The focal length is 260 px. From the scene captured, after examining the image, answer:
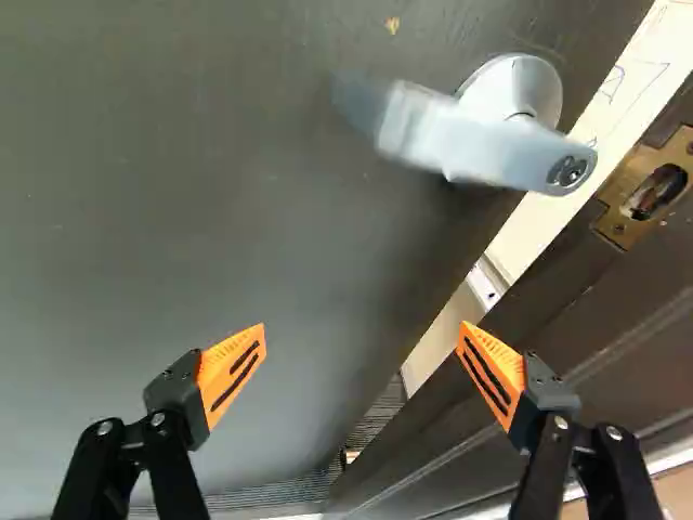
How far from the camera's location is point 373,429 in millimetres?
940

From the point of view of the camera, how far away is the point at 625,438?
0.093 meters

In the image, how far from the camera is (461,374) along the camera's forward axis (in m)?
0.270

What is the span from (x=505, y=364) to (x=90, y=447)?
0.181 metres

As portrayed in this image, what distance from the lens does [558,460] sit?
0.088 m

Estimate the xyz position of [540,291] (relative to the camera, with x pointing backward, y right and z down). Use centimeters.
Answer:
(-20.0, 14.6, 1.5)

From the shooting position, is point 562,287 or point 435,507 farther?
point 435,507

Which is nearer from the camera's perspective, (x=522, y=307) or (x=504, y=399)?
(x=504, y=399)

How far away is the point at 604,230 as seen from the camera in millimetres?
167

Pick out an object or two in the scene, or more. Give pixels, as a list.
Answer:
- latch plate (653,196)
- silver handle (487,146)

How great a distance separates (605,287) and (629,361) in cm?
4.3

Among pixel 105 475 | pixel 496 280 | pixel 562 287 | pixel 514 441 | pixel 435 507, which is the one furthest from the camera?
pixel 496 280

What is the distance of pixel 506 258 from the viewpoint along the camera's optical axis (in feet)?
2.023

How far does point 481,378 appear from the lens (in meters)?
0.150

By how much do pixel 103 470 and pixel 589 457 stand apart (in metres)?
0.181

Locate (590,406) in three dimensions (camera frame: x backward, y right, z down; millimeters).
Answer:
(-160, 151, 86)

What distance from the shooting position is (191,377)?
0.389ft

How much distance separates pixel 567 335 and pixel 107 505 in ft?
0.803
